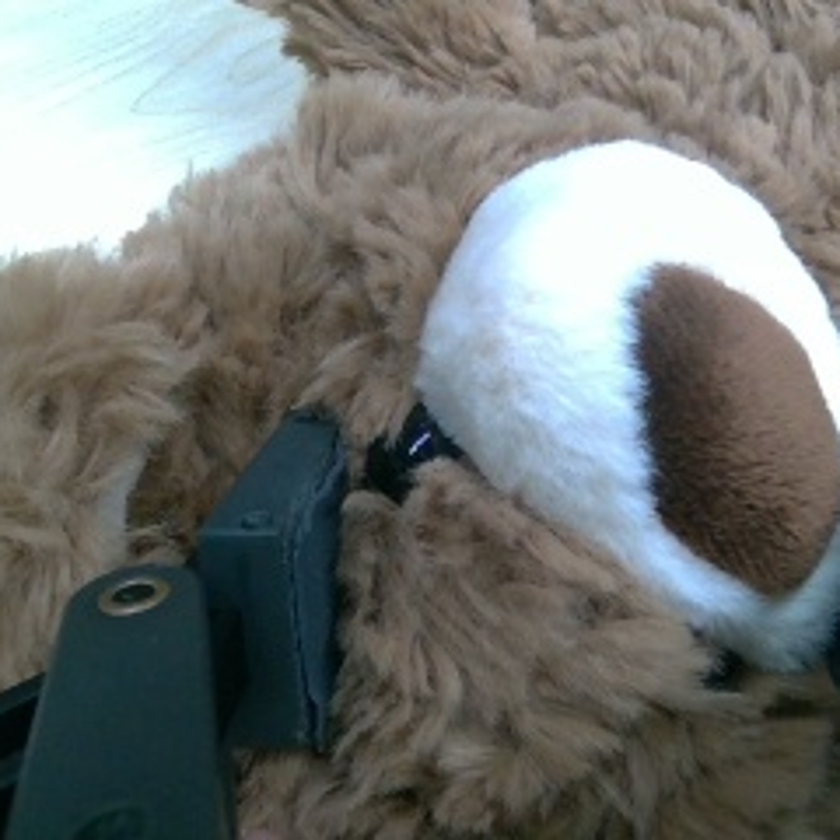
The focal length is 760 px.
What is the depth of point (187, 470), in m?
0.10
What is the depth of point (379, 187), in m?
0.11
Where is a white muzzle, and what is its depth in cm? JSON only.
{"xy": [589, 351], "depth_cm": 8.3}
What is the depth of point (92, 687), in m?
0.06
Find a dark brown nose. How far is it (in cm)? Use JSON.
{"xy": [736, 421], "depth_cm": 8.1}
